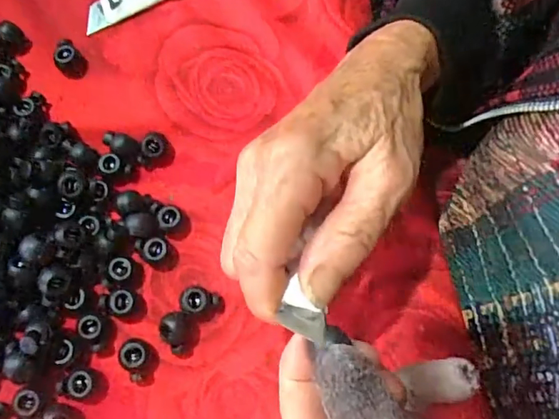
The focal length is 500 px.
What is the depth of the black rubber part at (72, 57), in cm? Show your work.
Endpoints: (56, 45), (84, 76)
Physical size ≈ 2.4 cm
Size in the image = √((84 - 56)² + (76 - 45)²) = 42 px
Distance from the camera = focal length × physical size / size in the image = 500 × 2.4 / 42 = 28.6 cm
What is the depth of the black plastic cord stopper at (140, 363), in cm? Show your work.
Endpoints: (137, 338), (137, 383)
Physical size ≈ 2.2 cm
Size in the image = 383 - 338 = 45 px
Distance from the camera = focal length × physical size / size in the image = 500 × 2.2 / 45 = 24.4 cm
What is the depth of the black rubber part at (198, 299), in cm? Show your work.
Endpoints: (179, 301), (223, 301)
Physical size ≈ 2.2 cm
Size in the image = 223 - 179 = 44 px
Distance from the camera = focal length × physical size / size in the image = 500 × 2.2 / 44 = 25.0 cm
